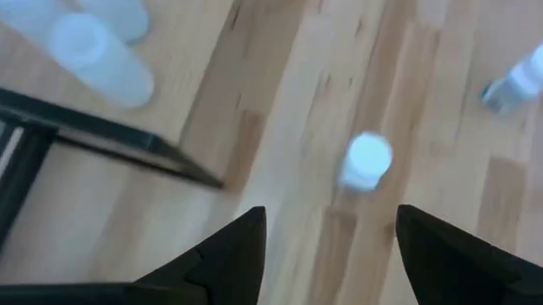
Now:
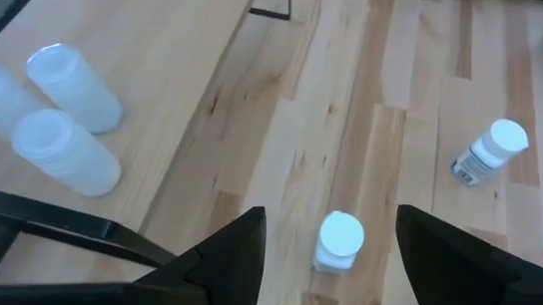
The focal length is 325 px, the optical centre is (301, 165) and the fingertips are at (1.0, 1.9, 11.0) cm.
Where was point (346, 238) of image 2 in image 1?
[373, 161]
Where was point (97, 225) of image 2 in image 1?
[141, 137]
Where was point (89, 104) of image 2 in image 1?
[115, 8]
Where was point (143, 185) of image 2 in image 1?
[177, 101]
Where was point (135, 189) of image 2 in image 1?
[169, 104]
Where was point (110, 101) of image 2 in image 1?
[135, 6]
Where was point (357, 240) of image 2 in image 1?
[383, 164]
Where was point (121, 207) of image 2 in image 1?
[158, 121]
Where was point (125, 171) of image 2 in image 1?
[158, 85]
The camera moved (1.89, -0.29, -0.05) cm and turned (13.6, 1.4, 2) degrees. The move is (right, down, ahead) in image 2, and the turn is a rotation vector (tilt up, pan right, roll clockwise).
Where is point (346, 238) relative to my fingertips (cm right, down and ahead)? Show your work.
Match in image 1: (373, 161)
Lens distortion: small
Corrected for the turn = (373, 161) rotated by (-13.6, -1.4, -2) degrees = (368, 237)
Disparity in x = 368 - 346 = 22 px
Pixels from centre = 368 - 301 = 67 px
Depth = (focal length · move right - pixels from centre · move ahead) / disparity = (325 · 1.89 - 67 · (-0.05)) / 22 = (614.25 - (-3.35)) / 22 = 617.6 / 22 = 28.1 cm
Right of the camera = (x - centre x) · depth / focal length = (346 - 301) · 28.1 / 325 = 3.9 cm
Down from the camera = (y - centre y) · depth / focal length = (238 - 165) · 28.1 / 325 = 6.3 cm
From the fingertips = (right, down, depth) - fingertips = (3.9, 6.3, 28.1) - (1.0, 1.9, 11.0) = (2.9, 4.4, 17.1) cm
Is that point where the fingertips would close? no
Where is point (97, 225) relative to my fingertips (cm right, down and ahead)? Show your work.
Match in image 1: (141, 137)
Lens distortion: small
Corrected for the turn = (141, 137) rotated by (-13.6, -1.4, -2) degrees = (130, 221)
Disparity in x = 130 - 97 = 33 px
Pixels from centre = 130 - 301 = -171 px
Depth = (focal length · move right - pixels from centre · move ahead) / disparity = (325 · 1.89 - (-171) · (-0.05)) / 33 = (614.25 - 8.55) / 33 = 605.7 / 33 = 18.4 cm
Right of the camera ≈ -11.7 cm
Down from the camera ≈ 3.5 cm
From the fingertips = (right, down, depth) - fingertips = (-11.7, 3.5, 18.4) - (1.0, 1.9, 11.0) = (-12.7, 1.6, 7.4) cm
Is that point where the fingertips would close? no
